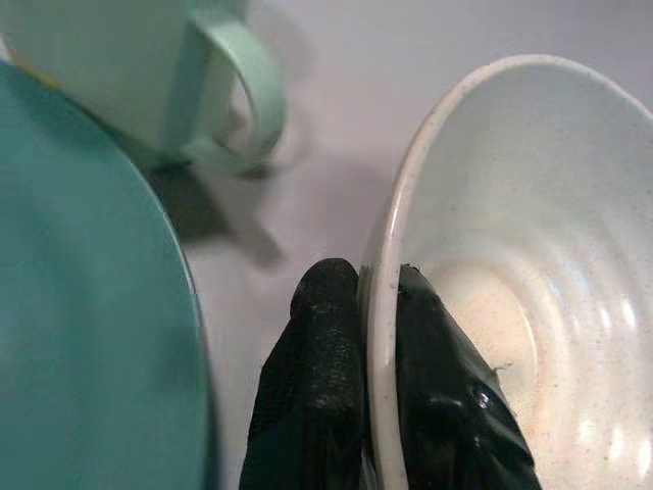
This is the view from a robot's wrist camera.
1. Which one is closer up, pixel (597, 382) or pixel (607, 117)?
pixel (607, 117)
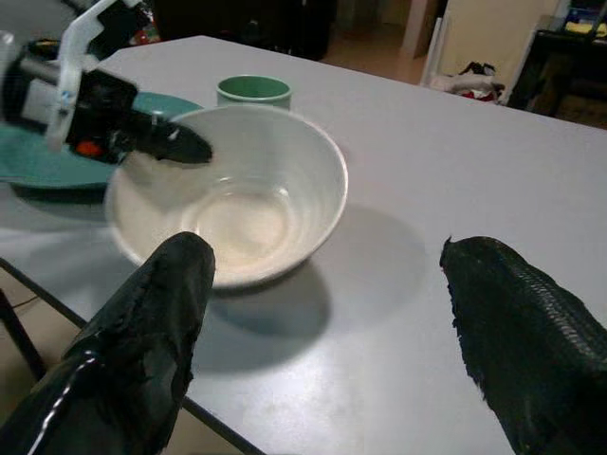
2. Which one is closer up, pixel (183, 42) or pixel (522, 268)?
pixel (522, 268)
